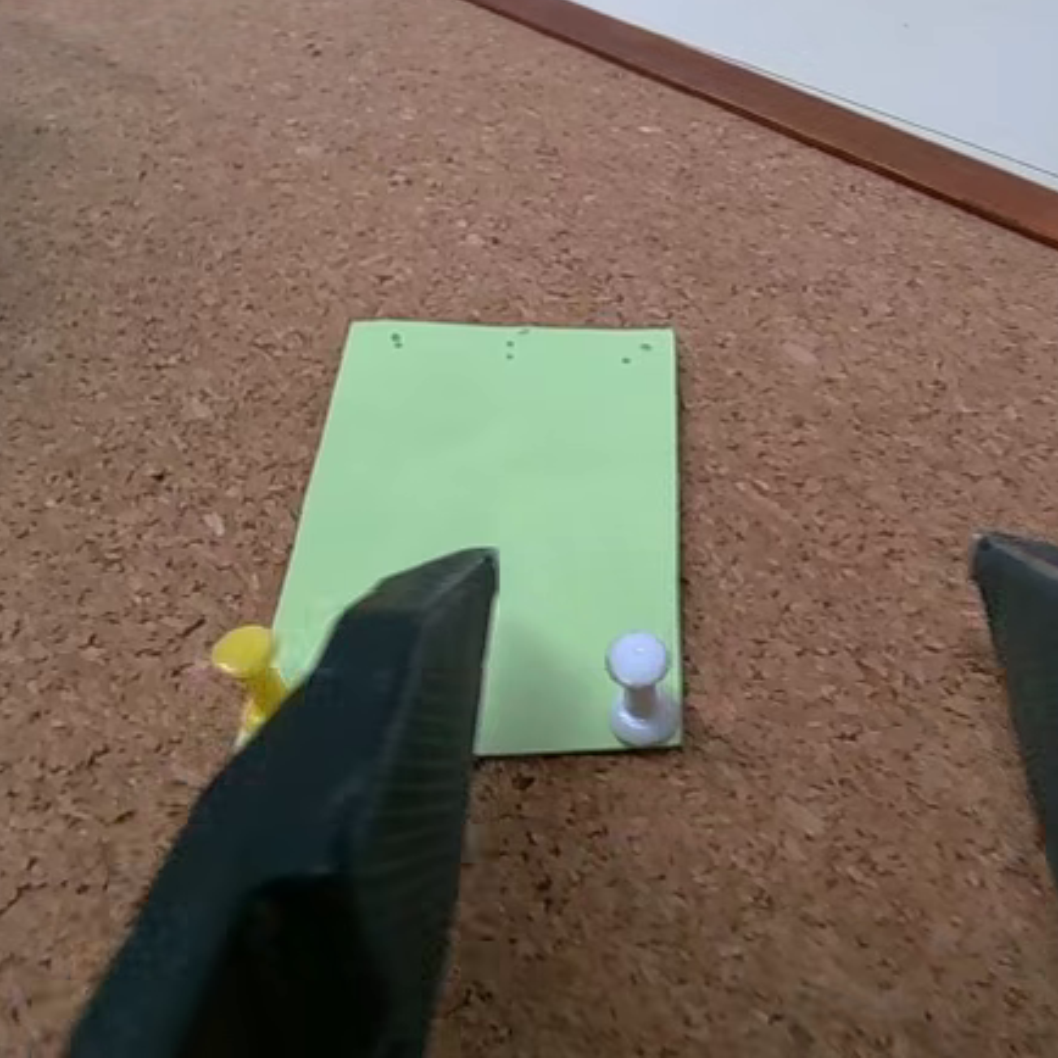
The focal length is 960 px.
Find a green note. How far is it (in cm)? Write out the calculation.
Pixel: (522, 442)
Edge pixels: (298, 534), (676, 545)
Apparent size = √((676 - 298)² + (545 - 534)²) = 378 px
True size ≈ 5.0 cm
Distance = focal length · true size / apparent size = 960 · 5.0 / 378 = 12.7 cm
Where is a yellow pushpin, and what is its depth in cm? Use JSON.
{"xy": [247, 654], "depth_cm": 10.1}
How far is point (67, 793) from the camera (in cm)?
10.1
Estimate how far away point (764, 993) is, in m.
0.089
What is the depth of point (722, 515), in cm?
13.2
